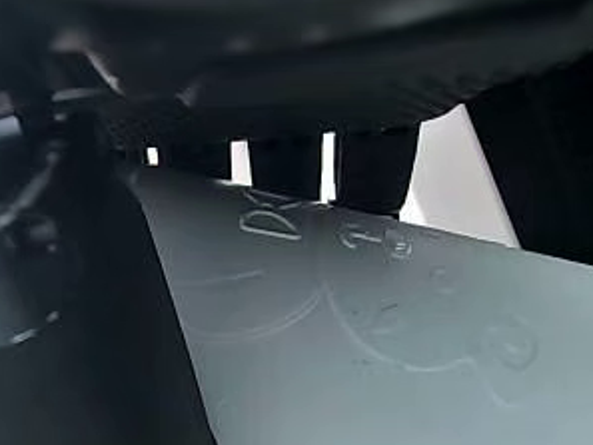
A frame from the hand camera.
which nearer the spot at pixel (168,104) vs the spot at pixel (196,264)	the spot at pixel (168,104)
how much farther the spot at pixel (388,352) is than the spot at pixel (90,390)	3cm
the spot at pixel (446,250)–the spot at pixel (388,352) distance	2cm
the spot at pixel (446,250) camera depth	10cm
distance between the spot at pixel (90,390) and the spot at pixel (470,352)	6cm
